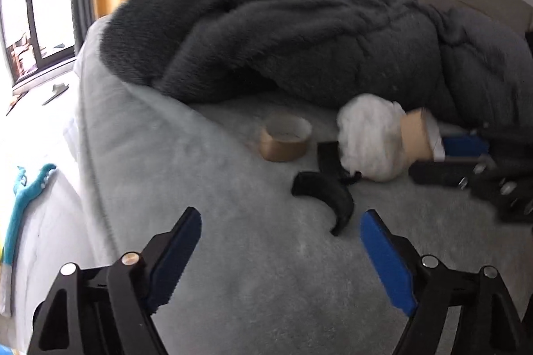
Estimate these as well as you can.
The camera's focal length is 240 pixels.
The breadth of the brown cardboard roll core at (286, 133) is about 4.1 centimetres.
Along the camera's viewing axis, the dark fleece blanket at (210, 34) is 19.9 centimetres out.
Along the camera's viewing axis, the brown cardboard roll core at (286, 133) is 21.0 centimetres out.
